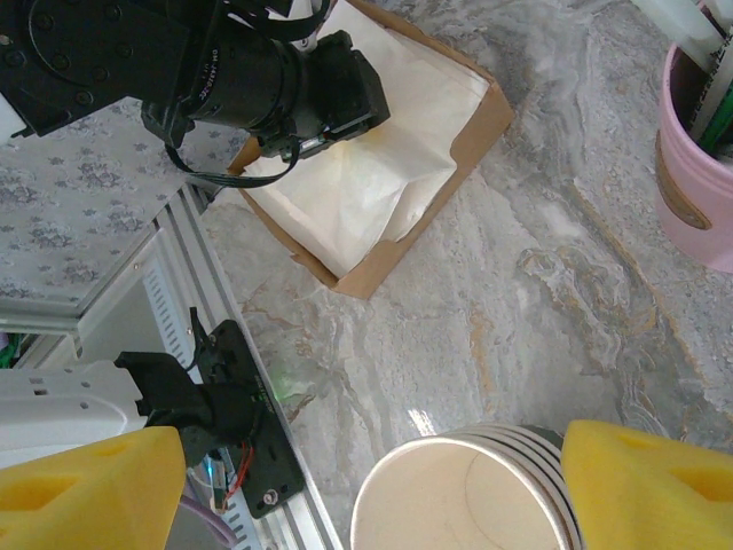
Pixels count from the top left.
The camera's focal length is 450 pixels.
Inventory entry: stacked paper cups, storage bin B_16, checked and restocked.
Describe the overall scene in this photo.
A camera looks down on a grey marbled surface between two yellow gripper fingers, with a stack of pale cups between them. A black robot arm reaches over a cardboard box holding white sheets, and a pink container of slim items stands at the right. On the left are a metal frame, a white and black mechanism and a patterned surface.
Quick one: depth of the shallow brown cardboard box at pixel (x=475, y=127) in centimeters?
Approximately 34.2 cm
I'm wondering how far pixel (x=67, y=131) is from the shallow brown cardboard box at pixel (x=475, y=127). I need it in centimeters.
Approximately 42.0 cm
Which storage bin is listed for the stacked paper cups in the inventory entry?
The stacked paper cups are listed in storage bin B_16.
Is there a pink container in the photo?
Yes, there is a pink container at the right edge.
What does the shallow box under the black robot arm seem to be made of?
Brown cardboard
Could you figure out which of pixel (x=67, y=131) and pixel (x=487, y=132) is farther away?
Pixel (x=67, y=131)
